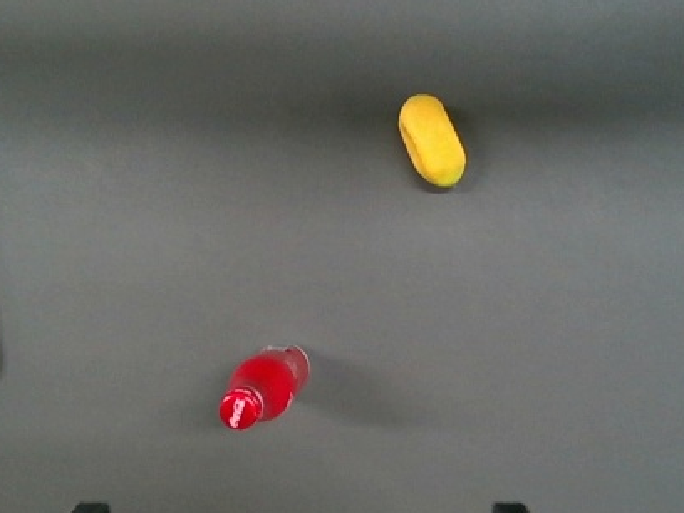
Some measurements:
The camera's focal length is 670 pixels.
### Distance of the spot at [351, 141] from the lens, in millimeters? No need to be exact. Tell me briefly.
Maybe 638mm.

### How far does the camera sit from the spot at [108, 141], in millimeters? No need to be exact. Tell me briefly.
The camera is 657mm from the spot at [108, 141].

### Judge whether the spot at [455, 314] lies more than 440mm away from the camera.
Yes.

### Is the spot at [284, 84] nearer than 1300mm to the camera or not?
Yes.

### how far away is the spot at [418, 27] from the camera in this shot
Answer in millimeters. No need to be exact. Tell me briefly.
636mm.

### Depth estimate for the spot at [257, 305], please. Answer in millimeters. No need to be exact. Tell me briefly.
Depth: 644mm.

